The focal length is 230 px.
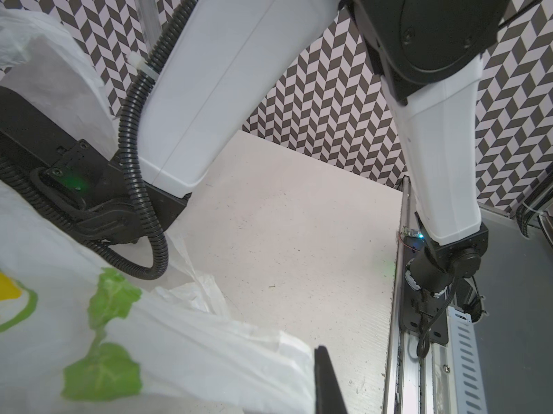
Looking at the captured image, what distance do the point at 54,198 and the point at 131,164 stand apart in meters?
0.070

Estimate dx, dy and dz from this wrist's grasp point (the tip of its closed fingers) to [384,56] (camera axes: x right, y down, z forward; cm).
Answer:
(5.7, -14.6, 5.4)

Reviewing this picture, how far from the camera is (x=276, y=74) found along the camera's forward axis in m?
0.168

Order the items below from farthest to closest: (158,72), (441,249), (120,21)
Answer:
(120,21)
(441,249)
(158,72)

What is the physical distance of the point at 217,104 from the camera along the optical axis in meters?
0.177

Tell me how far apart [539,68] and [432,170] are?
0.429 meters

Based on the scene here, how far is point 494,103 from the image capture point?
0.436 metres

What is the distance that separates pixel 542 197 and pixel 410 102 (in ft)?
1.880

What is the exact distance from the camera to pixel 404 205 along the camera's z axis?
1.675 feet

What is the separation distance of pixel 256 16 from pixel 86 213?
0.189 m

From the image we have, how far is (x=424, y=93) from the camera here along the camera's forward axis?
0.159 metres

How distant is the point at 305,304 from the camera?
0.332m

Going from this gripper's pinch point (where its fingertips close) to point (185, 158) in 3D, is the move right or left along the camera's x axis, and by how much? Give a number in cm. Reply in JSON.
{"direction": "left", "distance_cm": 8.1}

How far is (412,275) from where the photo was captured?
0.358m

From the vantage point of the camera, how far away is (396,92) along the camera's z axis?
16.1 centimetres

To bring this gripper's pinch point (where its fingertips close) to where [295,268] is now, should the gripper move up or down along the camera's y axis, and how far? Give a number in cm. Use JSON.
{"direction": "down", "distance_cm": 3.9}

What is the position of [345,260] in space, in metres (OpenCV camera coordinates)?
(0.126, 0.090, 0.393)

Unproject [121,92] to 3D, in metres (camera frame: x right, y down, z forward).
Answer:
(-0.366, -0.254, 0.636)

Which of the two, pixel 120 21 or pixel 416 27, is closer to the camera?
pixel 416 27

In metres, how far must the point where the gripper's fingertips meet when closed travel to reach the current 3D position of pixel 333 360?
0.241

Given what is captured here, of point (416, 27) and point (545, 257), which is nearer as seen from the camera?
point (416, 27)

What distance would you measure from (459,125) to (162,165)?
238mm

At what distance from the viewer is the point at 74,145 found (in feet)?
0.694

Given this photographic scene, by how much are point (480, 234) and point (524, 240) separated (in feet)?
1.253

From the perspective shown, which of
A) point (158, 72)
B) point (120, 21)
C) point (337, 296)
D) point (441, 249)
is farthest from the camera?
point (120, 21)

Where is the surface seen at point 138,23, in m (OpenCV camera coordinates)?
(-0.318, -0.401, 0.628)

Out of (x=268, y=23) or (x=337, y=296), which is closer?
(x=268, y=23)
